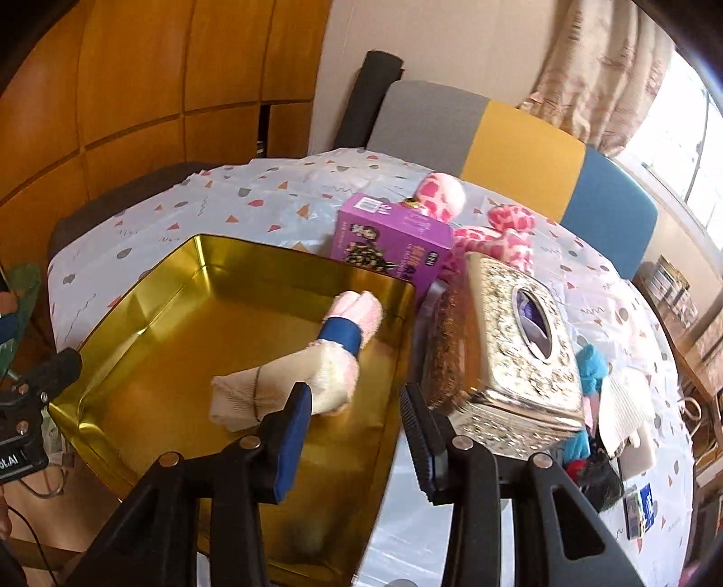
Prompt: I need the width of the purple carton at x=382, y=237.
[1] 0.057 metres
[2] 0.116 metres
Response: [2] 0.116 metres

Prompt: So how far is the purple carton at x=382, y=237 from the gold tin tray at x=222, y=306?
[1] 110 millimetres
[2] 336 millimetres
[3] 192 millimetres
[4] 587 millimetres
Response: [3] 192 millimetres

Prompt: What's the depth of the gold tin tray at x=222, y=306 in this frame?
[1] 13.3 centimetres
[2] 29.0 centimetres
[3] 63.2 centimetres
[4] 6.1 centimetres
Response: [2] 29.0 centimetres

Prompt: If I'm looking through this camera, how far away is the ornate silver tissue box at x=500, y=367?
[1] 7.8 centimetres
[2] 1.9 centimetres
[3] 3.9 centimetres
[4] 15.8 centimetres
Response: [4] 15.8 centimetres

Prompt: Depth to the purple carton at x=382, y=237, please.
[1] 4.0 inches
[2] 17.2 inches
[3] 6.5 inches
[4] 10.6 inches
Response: [4] 10.6 inches

